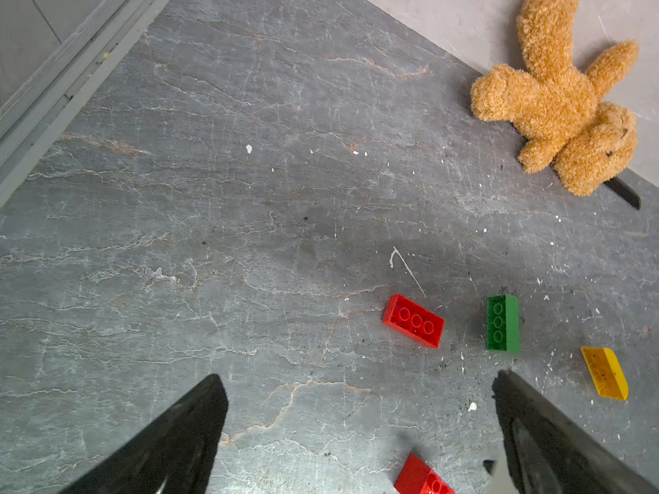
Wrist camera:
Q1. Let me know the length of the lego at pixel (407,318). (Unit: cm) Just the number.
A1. 6.9

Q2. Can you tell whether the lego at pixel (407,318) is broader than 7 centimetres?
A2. No

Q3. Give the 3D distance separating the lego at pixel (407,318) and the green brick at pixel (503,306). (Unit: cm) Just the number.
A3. 13.8

